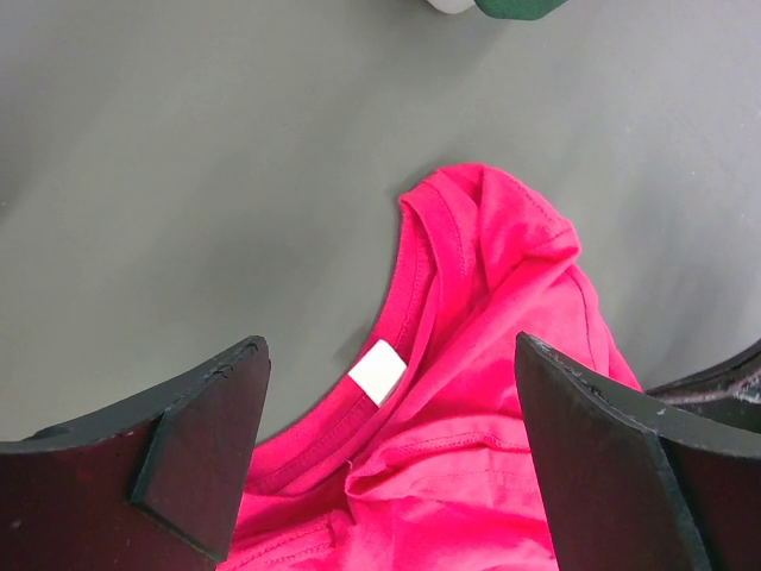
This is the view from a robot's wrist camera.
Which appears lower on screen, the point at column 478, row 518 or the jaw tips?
The point at column 478, row 518

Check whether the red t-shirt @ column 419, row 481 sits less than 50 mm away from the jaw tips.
No

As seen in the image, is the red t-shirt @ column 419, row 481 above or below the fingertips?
Below

